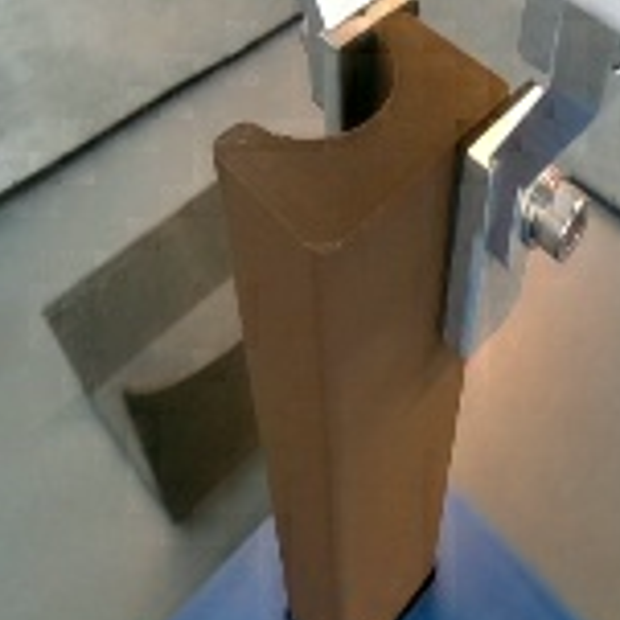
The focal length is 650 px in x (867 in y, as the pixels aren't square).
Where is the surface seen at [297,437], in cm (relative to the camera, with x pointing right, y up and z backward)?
(-0.3, -2.2, -14.6)

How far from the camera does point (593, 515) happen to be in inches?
11.10

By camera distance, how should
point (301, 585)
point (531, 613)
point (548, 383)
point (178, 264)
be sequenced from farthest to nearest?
point (178, 264) > point (548, 383) > point (531, 613) > point (301, 585)

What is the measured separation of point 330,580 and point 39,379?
0.806 ft

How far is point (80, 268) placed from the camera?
406mm

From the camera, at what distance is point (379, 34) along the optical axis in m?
0.132

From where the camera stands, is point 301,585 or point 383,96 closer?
point 383,96

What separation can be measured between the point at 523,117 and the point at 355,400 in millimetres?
53

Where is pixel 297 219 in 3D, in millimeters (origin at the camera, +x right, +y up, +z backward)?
(-2, 11, -112)

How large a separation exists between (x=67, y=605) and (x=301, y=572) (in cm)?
15.2

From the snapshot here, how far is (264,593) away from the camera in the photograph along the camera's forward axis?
0.228 m

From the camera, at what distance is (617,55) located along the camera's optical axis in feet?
0.306

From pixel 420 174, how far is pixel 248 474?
221mm

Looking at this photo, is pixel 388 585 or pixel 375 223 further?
pixel 388 585

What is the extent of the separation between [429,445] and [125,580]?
181 mm

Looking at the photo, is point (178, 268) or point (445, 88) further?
point (178, 268)

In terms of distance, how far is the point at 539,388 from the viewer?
324 millimetres

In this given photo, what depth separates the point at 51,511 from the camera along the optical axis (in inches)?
12.44

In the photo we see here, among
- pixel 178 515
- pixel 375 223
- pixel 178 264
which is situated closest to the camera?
pixel 375 223

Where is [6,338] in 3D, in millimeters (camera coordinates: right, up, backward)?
(-170, -13, -381)

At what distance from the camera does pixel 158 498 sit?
31.3 centimetres

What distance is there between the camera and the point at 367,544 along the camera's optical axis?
0.168 meters

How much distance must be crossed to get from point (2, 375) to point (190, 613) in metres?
0.194
